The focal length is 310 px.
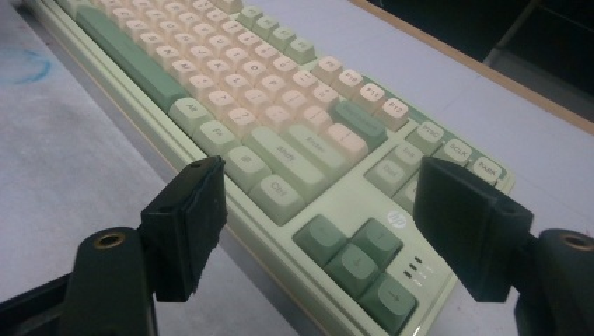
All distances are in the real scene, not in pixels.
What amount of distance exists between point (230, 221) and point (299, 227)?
1.34 inches

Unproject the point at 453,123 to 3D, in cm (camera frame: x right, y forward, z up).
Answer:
(14.2, 27.5, 4.0)

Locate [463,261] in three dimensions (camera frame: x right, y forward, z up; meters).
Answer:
(0.044, 0.080, -0.025)

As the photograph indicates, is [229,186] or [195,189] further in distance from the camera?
[229,186]

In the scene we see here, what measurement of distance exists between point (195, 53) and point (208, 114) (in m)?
0.059

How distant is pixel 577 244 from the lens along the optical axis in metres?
0.064

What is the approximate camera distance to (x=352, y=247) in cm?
13.2

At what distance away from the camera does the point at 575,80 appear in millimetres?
1221

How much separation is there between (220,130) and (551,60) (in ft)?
5.250

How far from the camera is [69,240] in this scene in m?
0.137

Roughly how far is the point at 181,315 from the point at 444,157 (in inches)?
6.41

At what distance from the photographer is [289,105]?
18.8 centimetres

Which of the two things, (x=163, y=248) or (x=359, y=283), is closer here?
(x=163, y=248)

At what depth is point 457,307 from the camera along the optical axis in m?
0.157

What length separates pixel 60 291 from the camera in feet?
0.199

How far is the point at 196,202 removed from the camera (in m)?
0.074

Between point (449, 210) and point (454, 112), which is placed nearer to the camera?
point (449, 210)

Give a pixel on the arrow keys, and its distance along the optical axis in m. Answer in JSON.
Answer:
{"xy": [357, 258], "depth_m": 0.129}
